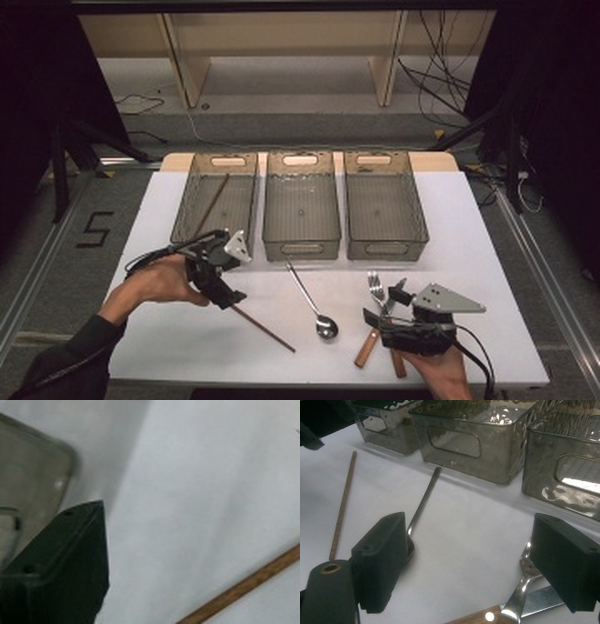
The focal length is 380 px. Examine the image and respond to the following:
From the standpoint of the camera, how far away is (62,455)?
18.1 cm

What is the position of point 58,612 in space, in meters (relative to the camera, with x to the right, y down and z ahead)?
(-0.016, 0.018, 0.072)

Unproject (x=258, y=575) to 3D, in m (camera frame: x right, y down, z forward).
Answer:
(0.049, 0.029, 0.169)

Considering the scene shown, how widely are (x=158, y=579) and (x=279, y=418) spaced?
0.312 ft

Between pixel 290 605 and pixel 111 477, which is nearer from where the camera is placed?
pixel 290 605

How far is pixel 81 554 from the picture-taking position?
84 millimetres

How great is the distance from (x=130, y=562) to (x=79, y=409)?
0.267ft

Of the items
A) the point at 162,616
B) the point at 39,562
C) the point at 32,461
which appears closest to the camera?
the point at 39,562

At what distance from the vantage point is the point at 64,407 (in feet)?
0.656

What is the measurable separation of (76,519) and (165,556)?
97 mm

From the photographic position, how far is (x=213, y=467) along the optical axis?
7.02 inches

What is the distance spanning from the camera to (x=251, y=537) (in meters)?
0.172

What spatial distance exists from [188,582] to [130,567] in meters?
0.029

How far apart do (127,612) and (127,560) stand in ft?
0.082

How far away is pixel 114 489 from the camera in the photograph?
0.627ft

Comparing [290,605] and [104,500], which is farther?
[104,500]

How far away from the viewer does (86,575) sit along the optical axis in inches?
3.38

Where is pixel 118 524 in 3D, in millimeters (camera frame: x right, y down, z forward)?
(-15, 6, 190)

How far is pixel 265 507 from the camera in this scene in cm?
17.1

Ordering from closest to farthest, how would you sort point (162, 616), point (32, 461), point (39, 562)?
point (39, 562), point (32, 461), point (162, 616)

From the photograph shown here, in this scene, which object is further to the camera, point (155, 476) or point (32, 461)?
point (155, 476)

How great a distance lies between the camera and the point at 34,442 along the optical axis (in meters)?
0.158

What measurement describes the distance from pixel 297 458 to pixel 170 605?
0.091 meters
